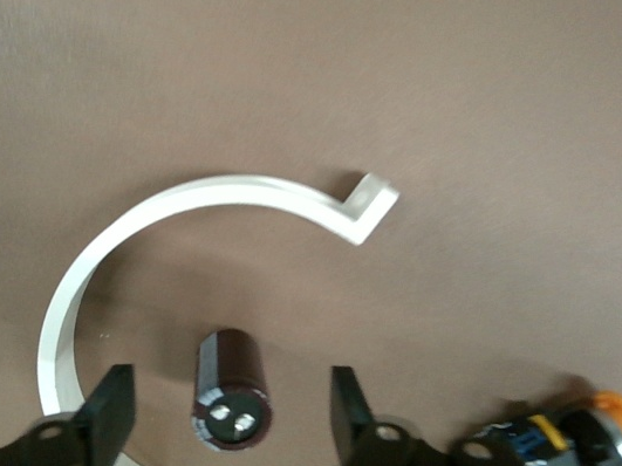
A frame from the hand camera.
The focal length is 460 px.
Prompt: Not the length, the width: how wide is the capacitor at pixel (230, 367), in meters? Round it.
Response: 0.03 meters wide.

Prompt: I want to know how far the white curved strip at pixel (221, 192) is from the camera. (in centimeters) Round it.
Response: Roughly 17 centimeters from the viewpoint.

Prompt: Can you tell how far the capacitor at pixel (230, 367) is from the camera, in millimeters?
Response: I'd estimate 175 millimeters.

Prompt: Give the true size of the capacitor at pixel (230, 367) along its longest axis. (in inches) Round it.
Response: Maybe 2 inches.

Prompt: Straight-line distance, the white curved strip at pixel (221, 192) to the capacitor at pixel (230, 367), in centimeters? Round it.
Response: Looks like 7 centimeters.

